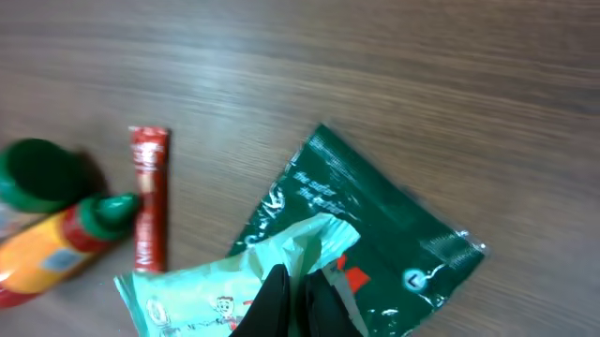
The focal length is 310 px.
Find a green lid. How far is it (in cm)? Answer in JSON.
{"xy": [42, 173], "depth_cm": 26.3}
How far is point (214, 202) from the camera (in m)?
0.255
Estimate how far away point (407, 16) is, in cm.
20.0
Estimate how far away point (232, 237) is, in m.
0.251
